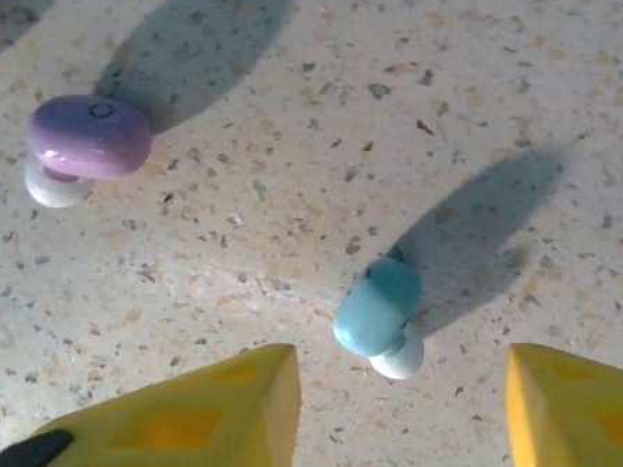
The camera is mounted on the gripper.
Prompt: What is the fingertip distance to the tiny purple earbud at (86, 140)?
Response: 7.0cm

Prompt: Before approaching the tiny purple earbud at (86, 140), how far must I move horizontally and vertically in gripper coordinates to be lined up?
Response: 5.7cm to the left, 3.3cm up

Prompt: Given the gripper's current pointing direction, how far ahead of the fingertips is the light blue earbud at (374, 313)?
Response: 1.8cm

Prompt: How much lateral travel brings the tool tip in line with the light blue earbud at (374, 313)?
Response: 0.5cm to the left

